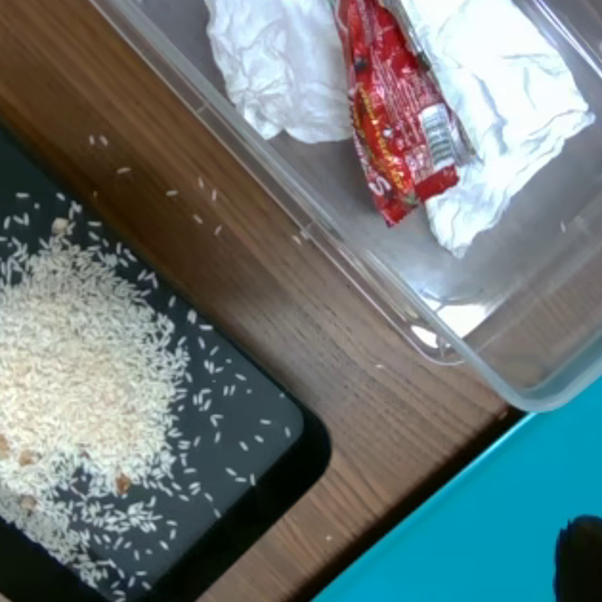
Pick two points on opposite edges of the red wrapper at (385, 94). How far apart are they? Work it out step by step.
True span ≈ 4.2 cm
Endpoints: (353, 101), (433, 85)
Span in pixels = √((433 − 353)² + (101 − 85)²) = 82 px
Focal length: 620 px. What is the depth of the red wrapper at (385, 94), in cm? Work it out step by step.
Depth = focal length × true span ÷ span in pixels = 620 × 4.2 ÷ 82 = 31.8 cm
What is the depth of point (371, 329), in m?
0.361
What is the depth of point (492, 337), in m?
0.357
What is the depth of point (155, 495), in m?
0.365
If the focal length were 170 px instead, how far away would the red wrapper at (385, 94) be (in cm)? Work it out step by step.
Depth = focal length × true span ÷ span in pixels = 170 × 4.2 ÷ 82 = 8.7 cm
